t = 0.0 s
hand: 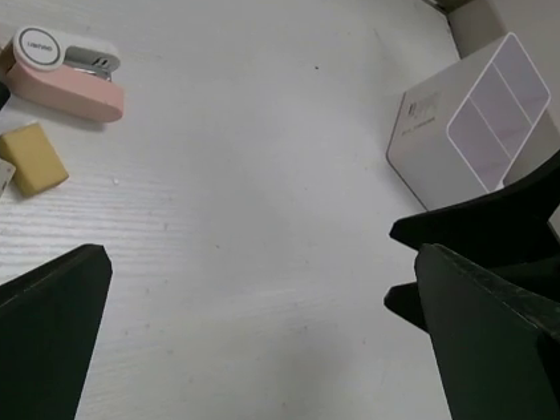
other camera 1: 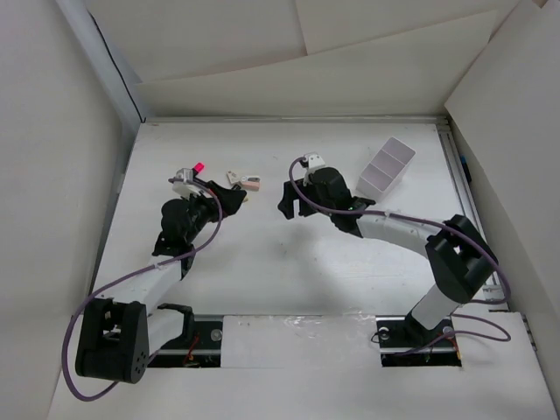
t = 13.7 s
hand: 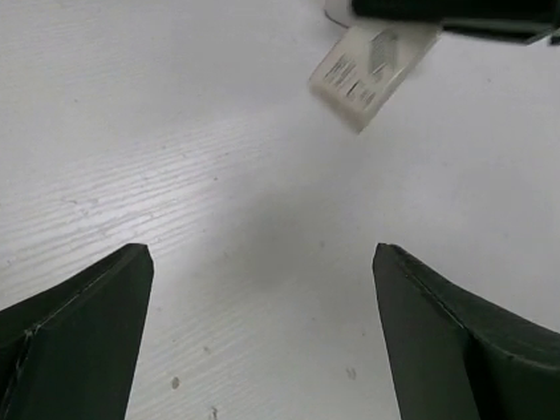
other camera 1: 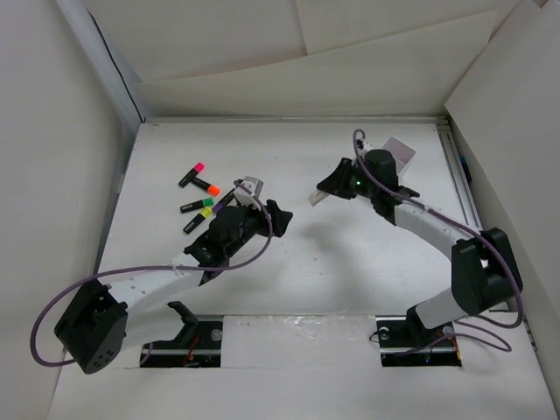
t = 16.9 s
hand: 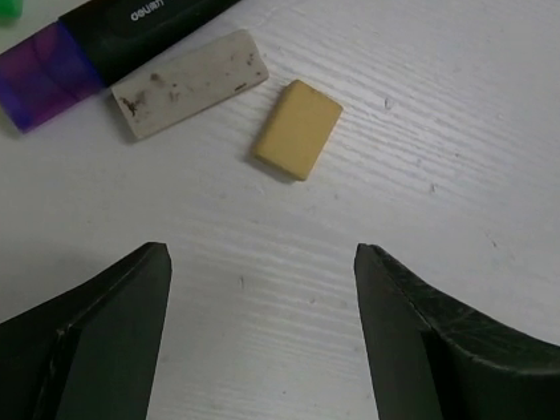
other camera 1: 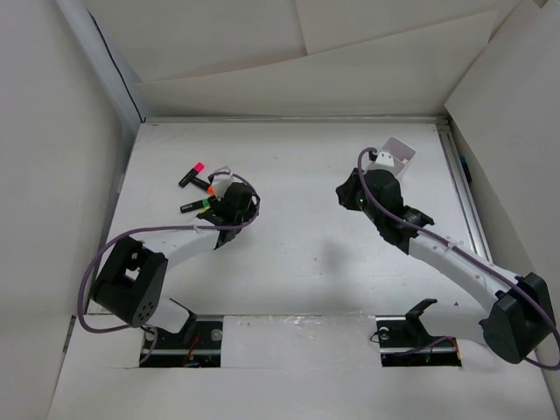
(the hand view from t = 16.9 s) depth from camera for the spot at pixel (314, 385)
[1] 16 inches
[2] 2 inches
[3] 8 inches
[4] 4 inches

3

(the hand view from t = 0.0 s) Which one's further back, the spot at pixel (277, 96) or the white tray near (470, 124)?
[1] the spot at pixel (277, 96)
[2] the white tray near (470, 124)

2

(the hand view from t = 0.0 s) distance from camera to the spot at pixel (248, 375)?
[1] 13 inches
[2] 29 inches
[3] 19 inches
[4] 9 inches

1

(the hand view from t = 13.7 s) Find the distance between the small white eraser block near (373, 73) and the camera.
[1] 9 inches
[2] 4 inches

1

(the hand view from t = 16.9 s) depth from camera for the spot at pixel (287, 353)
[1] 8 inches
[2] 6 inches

1

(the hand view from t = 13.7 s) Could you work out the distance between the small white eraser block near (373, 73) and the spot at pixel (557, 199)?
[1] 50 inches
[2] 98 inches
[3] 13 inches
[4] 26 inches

3

